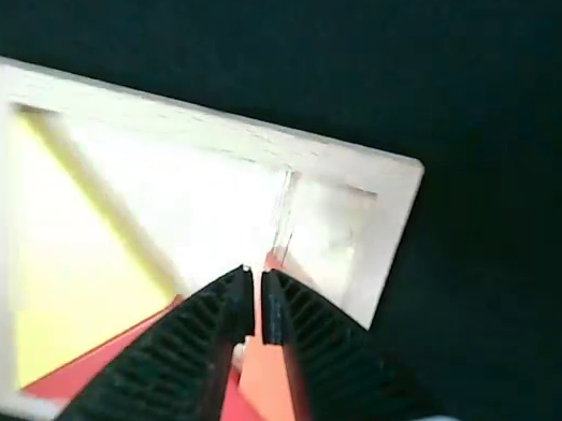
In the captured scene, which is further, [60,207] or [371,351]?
[60,207]

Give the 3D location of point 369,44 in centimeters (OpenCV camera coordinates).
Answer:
(2.4, -4.5, 13.4)

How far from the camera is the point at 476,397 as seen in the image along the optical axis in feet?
0.550

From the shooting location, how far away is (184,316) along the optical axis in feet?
0.364

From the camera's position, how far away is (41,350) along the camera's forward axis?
167 mm

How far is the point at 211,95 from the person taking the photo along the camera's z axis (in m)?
0.141

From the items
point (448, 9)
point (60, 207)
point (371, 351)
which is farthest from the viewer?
point (60, 207)

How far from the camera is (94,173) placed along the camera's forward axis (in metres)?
0.148

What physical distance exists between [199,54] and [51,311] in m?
0.097

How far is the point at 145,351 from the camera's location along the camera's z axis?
0.325ft

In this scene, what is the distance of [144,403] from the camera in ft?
0.280

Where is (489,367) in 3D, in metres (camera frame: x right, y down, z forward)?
(0.070, 0.053, 0.164)

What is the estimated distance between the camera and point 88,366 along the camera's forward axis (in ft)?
0.544

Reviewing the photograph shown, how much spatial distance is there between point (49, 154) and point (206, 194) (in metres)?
0.048

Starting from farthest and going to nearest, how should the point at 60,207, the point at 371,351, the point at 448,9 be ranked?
the point at 60,207 > the point at 448,9 > the point at 371,351

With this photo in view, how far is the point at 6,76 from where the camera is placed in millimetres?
137

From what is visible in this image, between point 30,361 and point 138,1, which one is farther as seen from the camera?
point 30,361

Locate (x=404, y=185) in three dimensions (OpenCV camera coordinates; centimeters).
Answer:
(3.6, -0.7, 14.1)

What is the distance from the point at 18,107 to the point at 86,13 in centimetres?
3.3

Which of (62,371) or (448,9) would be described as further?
(62,371)

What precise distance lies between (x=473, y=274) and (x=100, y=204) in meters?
0.118

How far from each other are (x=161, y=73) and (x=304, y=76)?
0.041 m

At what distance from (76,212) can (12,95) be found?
0.037 m
